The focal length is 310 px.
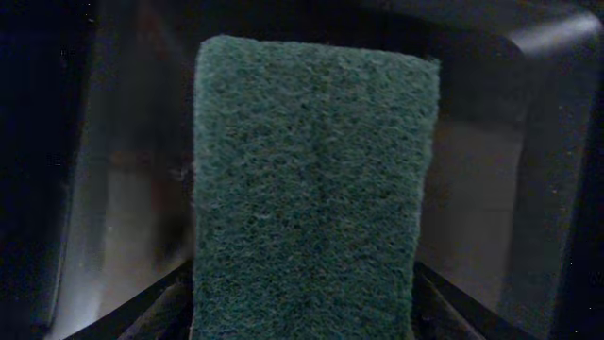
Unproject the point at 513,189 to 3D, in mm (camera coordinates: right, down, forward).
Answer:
(75, 7, 109)

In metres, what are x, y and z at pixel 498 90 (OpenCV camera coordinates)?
(0.068, -0.028, 0.107)

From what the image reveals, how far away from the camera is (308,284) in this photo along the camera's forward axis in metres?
0.075

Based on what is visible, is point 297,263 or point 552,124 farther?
point 552,124

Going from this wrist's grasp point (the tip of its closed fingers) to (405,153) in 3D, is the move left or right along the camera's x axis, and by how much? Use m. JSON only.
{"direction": "right", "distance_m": 0.024}

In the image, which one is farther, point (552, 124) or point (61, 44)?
point (552, 124)

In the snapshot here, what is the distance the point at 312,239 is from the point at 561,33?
115 mm

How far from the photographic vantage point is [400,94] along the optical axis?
71mm

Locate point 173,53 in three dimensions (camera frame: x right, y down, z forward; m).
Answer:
(-0.042, -0.037, 0.096)

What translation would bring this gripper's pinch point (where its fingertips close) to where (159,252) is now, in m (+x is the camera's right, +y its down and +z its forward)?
(-0.046, -0.007, 0.004)

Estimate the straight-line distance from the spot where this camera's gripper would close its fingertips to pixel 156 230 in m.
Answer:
0.049

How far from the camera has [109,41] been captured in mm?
93

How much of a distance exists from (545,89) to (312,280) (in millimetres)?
106

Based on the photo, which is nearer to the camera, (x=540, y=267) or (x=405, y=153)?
(x=405, y=153)

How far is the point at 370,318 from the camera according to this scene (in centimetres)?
7.6

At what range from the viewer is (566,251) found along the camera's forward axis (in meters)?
0.111

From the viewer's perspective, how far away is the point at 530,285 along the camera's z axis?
11.1 centimetres

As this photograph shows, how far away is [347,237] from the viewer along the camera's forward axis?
7.4 centimetres

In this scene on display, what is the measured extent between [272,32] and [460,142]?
0.074m

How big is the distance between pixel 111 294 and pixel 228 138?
73 mm

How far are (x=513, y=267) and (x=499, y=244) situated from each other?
1.1cm

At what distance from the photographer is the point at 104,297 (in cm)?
9.8

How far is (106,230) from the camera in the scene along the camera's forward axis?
0.318 ft

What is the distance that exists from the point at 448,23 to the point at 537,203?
7.2cm
